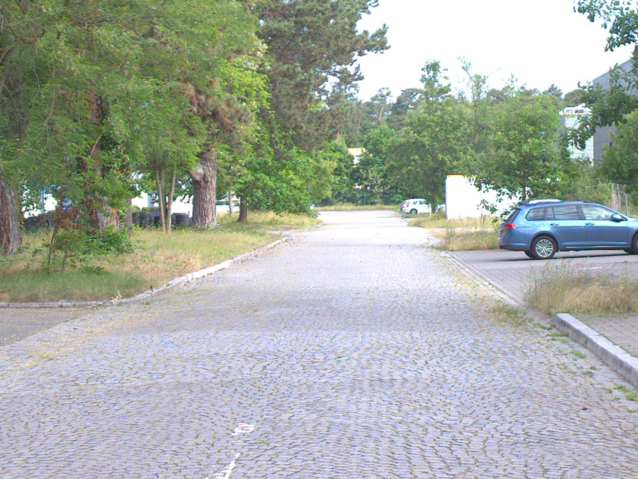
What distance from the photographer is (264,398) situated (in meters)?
12.7

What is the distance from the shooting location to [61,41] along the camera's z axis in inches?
916

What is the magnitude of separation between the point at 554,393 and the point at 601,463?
357cm

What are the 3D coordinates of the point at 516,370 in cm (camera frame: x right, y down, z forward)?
(181, 119, 1512)

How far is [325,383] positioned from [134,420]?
2485mm

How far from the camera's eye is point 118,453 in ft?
33.4

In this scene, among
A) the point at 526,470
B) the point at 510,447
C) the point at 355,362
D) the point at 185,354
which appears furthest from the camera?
the point at 185,354

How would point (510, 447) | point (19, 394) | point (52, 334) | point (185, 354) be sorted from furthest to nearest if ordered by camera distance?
point (52, 334) > point (185, 354) > point (19, 394) > point (510, 447)

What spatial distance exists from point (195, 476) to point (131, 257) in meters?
25.2

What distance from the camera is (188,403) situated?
41.6 feet

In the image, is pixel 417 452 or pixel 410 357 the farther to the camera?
pixel 410 357

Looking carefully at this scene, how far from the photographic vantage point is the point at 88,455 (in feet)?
33.3

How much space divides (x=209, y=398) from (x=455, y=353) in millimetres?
4358

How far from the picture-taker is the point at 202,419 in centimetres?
1160

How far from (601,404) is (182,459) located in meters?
4.31

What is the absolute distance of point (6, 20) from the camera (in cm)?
2494

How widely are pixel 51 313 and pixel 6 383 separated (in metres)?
8.88

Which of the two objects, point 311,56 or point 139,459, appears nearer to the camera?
point 139,459

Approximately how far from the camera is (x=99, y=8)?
25.5 metres

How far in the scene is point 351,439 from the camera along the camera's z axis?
10.6 meters

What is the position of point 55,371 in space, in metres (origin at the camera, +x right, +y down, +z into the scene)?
(-2.47, 1.23, 15.52)

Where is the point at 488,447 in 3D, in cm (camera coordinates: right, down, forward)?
(108, 132, 1055)

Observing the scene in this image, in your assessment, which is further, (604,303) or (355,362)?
(604,303)
